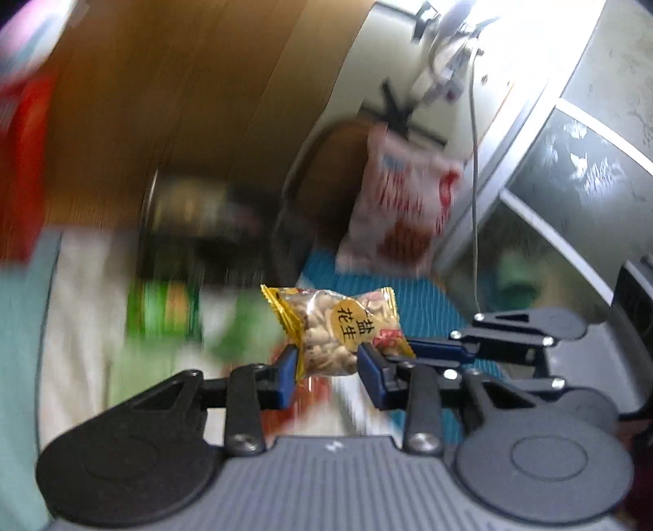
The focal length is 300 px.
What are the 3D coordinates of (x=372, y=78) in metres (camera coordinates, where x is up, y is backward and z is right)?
(0.291, -0.365, 0.055)

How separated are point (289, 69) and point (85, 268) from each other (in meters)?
0.323

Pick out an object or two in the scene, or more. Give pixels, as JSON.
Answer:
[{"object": "small clear peanut packet", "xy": [335, 331]}]

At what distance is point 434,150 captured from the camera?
522 mm

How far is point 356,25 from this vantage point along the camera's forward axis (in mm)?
283

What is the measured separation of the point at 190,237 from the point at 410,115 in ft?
1.290

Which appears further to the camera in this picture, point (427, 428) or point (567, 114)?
point (567, 114)

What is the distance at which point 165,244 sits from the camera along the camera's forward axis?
0.831 ft

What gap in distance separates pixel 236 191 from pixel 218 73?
0.164 meters

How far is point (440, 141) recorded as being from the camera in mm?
514

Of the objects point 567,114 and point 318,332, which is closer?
point 318,332

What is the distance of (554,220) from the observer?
49.2 cm

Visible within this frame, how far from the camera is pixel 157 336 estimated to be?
0.752 feet

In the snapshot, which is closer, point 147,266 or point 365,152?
point 147,266

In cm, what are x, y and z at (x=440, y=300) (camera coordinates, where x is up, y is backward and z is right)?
(-3.8, -52.4, 19.0)

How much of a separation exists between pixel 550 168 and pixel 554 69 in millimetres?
248

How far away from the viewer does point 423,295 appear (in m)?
0.503

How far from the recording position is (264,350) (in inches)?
10.91
